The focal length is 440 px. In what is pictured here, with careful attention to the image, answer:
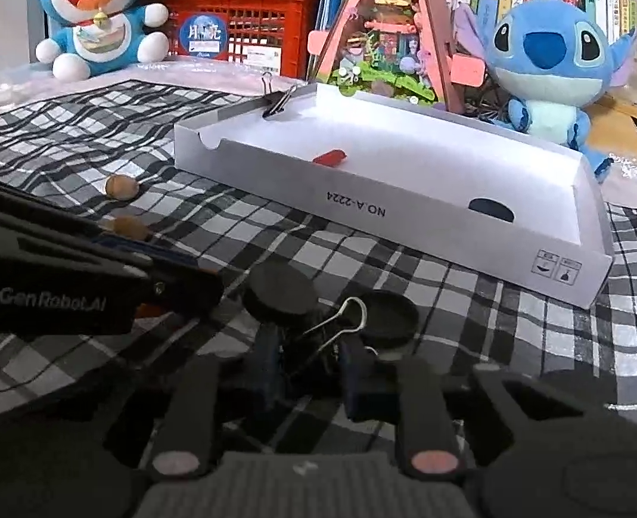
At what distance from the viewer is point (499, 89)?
0.512 metres

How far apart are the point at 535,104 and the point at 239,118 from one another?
0.315 metres

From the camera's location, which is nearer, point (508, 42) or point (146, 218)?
point (146, 218)

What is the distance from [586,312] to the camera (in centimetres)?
22.2

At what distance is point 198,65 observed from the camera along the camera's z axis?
2.035ft

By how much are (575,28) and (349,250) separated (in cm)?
35.4

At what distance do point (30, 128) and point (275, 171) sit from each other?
31.1 centimetres

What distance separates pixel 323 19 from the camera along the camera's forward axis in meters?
0.577

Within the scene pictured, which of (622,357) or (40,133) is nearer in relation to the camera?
(622,357)

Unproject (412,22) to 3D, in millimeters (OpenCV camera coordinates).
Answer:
(110, -270, 452)

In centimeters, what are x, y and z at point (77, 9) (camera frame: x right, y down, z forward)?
(-37.0, -37.7, 52.8)

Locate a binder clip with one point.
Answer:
(339,326)

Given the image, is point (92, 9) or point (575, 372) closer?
point (575, 372)

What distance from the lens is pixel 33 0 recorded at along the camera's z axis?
511 millimetres

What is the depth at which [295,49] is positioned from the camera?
23.25 inches

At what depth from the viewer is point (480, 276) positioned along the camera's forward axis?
0.240 meters

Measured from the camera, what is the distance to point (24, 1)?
0.496 meters

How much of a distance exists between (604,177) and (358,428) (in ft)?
1.351
